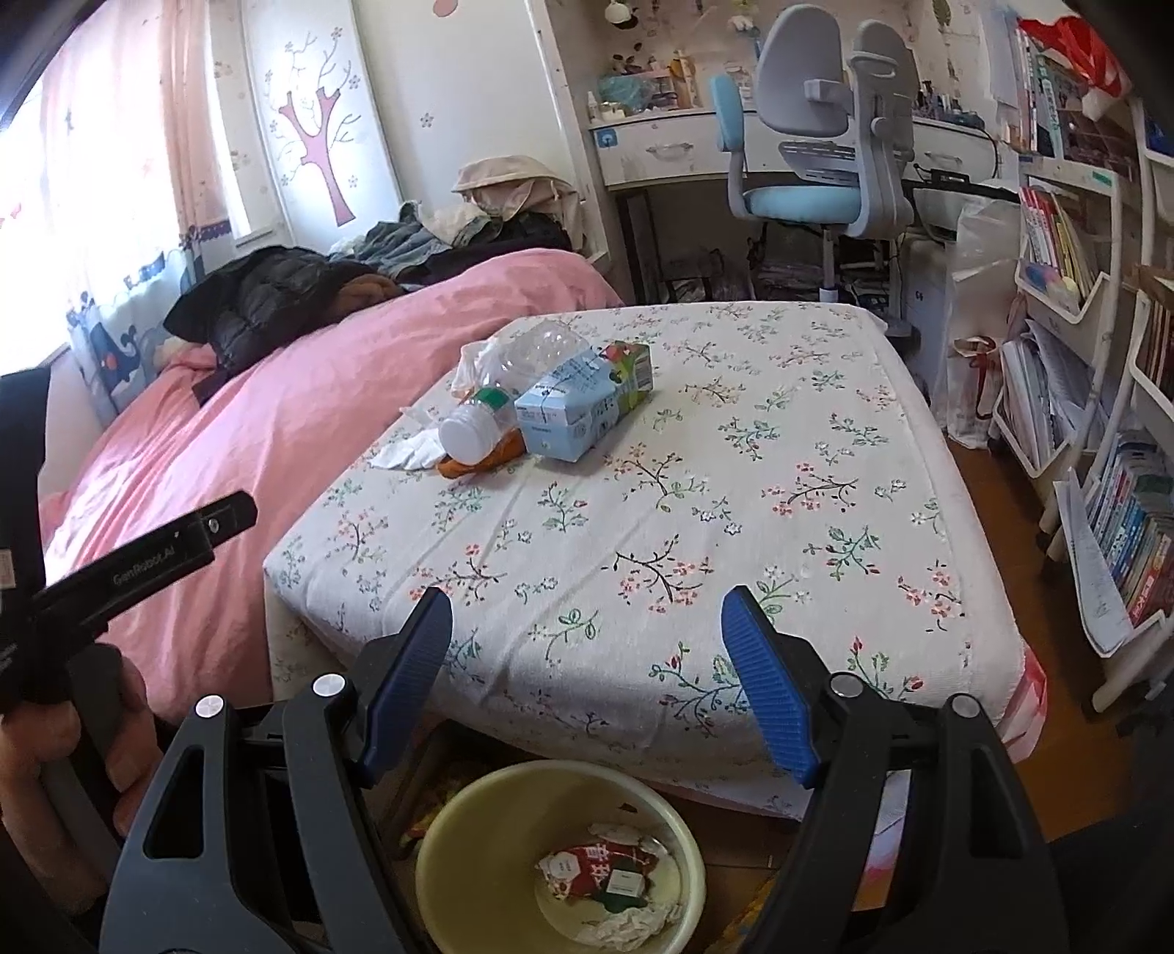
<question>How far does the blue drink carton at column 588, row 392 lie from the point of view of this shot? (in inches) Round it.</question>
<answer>That's 12 in.</answer>
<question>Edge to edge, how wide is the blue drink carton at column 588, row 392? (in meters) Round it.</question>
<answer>0.06 m or so.</answer>
